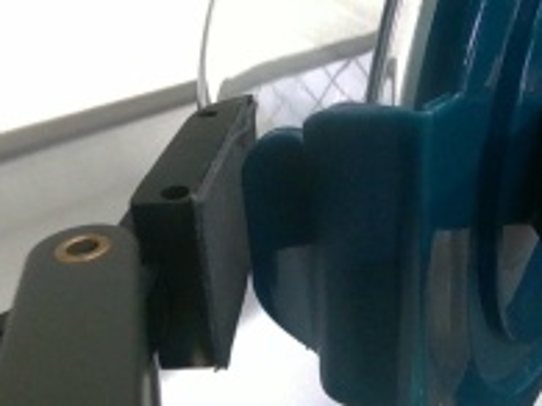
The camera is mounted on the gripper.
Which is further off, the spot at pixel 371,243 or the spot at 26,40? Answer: Depth comparison of the spot at pixel 371,243 and the spot at 26,40: the farther is the spot at 26,40.
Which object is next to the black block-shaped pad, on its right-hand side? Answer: A glossy teal object is next to the black pad, on its right-hand side.
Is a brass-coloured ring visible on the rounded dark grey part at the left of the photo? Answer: Yes, a brass-coloured ring is visible on that part.
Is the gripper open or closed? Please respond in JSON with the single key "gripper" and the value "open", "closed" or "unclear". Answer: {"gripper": "unclear"}
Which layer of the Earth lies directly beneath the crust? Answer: The mantle
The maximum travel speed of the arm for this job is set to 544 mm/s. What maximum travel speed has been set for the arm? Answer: The maximum travel speed of the arm is set to 544 mm/s.
